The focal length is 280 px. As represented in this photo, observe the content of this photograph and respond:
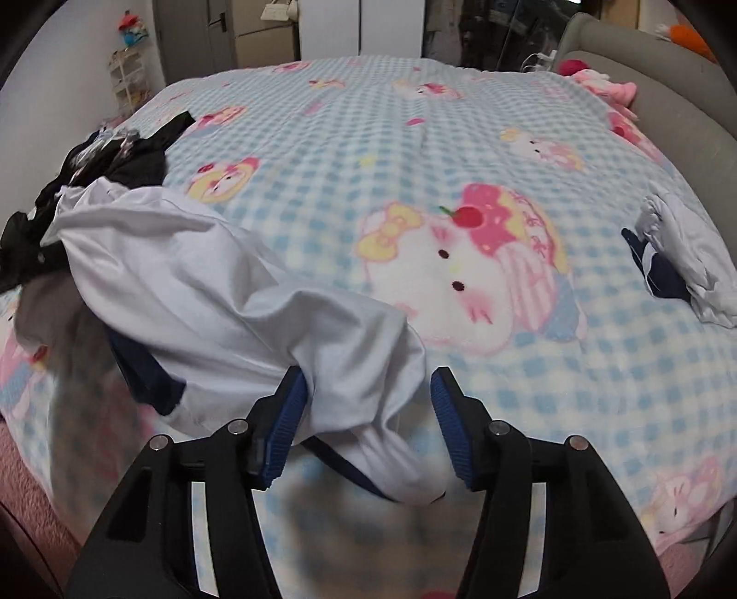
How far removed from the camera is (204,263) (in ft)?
0.406

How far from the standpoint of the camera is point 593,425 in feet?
0.429

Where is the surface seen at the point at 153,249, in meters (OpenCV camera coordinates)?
(-0.129, -0.031, 0.133)

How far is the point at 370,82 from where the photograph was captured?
0.610m

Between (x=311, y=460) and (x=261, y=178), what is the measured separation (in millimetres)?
299

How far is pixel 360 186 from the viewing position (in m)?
0.286

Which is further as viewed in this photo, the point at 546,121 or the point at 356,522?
the point at 546,121

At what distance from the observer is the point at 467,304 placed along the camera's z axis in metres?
0.206

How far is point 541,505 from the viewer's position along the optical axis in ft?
0.352

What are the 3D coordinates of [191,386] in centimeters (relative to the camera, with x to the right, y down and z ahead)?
(-8.5, 4.2, 11.4)

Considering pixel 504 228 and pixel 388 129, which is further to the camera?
pixel 388 129

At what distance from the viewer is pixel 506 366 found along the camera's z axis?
0.170 m

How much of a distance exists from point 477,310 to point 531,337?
0.047 meters

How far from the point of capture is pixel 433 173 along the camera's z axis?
1.016ft

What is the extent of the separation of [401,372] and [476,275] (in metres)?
0.123

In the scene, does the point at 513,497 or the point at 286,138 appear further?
the point at 286,138

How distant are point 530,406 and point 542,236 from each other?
175 mm

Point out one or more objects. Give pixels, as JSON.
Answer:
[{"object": "grey padded headboard", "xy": [668, 83]}]
